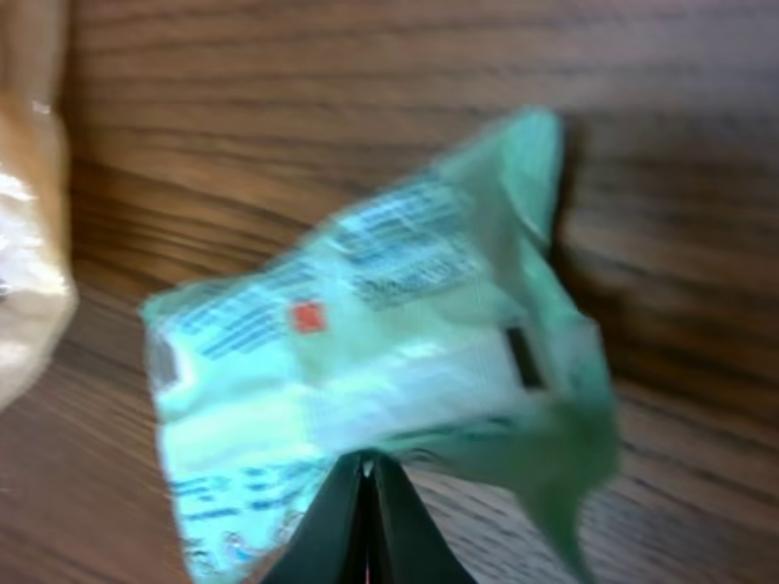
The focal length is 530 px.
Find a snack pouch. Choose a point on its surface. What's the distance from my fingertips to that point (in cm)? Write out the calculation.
Where the fingertips would meet: at (364, 482), depth ≈ 9.5 cm
Snack pouch: at (404, 343), depth ≈ 8.9 cm
Ahead = object depth − fingertip depth = 8.9 − 9.5 = -0.6 cm
Right of the fingertips ≈ 0.7 cm
Down from the fingertips ≈ -2.6 cm
Distance = √(ahead² + right² + down²) = √((-0.6)² + 0.7² + (-2.6)²) = 2.8 cm
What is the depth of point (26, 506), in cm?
22.9
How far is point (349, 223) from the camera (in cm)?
9.6
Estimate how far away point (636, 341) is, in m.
0.10
